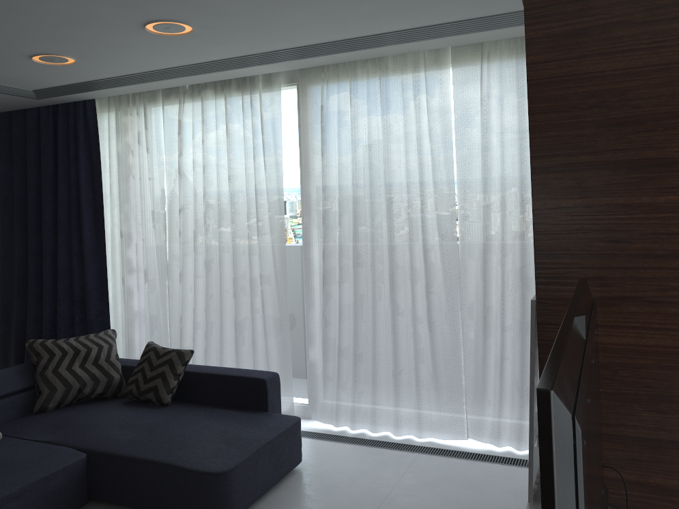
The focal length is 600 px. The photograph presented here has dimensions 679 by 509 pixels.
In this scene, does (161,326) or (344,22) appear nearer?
(344,22)

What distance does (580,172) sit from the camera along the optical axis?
1994 millimetres

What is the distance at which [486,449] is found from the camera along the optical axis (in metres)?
3.91

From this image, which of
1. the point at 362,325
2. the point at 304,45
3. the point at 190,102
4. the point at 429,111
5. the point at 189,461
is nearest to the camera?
the point at 189,461

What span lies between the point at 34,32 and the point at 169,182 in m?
1.83

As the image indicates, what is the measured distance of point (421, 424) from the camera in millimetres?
4075

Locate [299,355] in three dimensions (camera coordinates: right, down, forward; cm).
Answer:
(-30, 76, 462)

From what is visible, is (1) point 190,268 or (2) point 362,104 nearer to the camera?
(2) point 362,104

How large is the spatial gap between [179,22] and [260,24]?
1.38 feet

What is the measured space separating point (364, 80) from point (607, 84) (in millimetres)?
2354

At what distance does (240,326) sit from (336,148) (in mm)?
1551

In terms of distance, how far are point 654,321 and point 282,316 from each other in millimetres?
2953

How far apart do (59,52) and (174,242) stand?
1.77 meters

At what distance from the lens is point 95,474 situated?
3.34 metres

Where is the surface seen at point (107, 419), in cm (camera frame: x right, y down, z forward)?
(-138, 98, 370)

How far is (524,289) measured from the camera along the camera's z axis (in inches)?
146

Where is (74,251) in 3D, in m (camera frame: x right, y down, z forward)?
(-2.29, -0.03, 5.24)

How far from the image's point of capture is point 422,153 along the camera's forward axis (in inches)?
153

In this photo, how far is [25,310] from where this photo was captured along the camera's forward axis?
5.58 metres

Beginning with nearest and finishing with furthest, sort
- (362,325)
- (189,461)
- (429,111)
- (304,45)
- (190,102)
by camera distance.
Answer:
(189,461) < (304,45) < (429,111) < (362,325) < (190,102)

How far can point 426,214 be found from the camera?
12.9ft

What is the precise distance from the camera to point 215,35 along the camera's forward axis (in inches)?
131

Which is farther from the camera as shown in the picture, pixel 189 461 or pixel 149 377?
pixel 149 377
